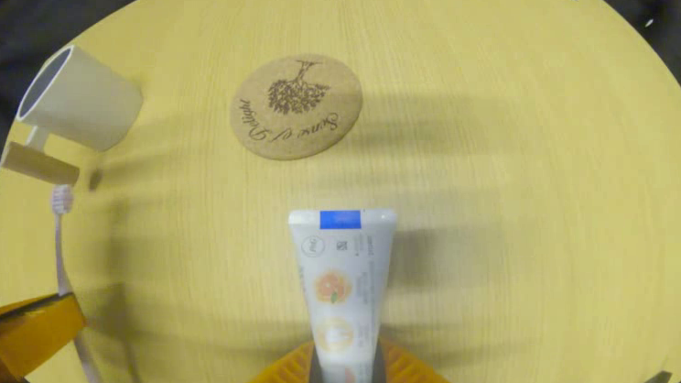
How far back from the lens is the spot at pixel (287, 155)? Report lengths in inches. approx. 7.2 in
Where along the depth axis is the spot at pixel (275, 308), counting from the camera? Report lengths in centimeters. approx. 16.3 cm
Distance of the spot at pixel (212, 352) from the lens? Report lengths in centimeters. approx. 16.1 cm
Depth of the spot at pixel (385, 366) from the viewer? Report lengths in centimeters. approx. 10.5 cm
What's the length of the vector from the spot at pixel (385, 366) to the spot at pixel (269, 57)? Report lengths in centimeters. approx. 24.8 cm
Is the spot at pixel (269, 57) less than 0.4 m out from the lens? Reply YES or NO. YES
